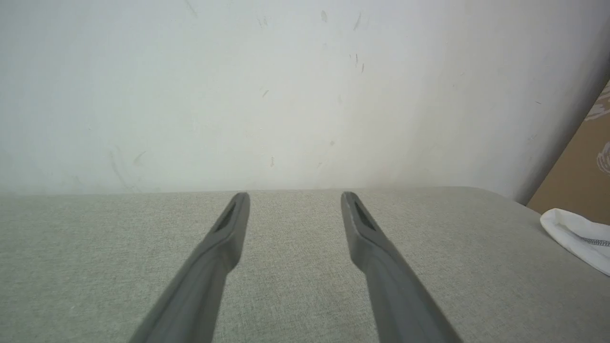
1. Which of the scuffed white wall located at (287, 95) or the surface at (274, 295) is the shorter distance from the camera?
The surface at (274, 295)
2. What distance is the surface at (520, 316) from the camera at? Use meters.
0.186 m
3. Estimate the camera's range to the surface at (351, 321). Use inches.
6.4 in
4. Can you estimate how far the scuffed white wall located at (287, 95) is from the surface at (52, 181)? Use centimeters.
38.9 cm
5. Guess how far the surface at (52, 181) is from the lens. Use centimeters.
33.8 cm
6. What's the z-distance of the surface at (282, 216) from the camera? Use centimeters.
28.0 cm
